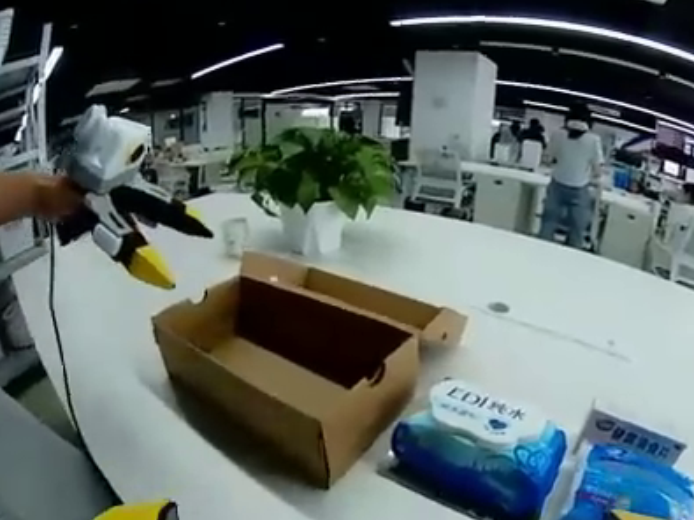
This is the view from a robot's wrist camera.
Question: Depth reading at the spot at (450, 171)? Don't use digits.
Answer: three hundred forty-six centimetres

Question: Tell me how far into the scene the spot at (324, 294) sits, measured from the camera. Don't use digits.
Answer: sixty-two centimetres

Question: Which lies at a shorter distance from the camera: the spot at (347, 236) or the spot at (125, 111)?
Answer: the spot at (347, 236)

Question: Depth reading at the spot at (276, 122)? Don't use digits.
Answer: six hundred eight centimetres

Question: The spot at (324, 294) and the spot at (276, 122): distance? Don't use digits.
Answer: six hundred twelve centimetres

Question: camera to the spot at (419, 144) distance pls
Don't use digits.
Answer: five hundred thirty-five centimetres

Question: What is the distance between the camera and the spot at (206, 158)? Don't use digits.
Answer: five hundred sixty-one centimetres

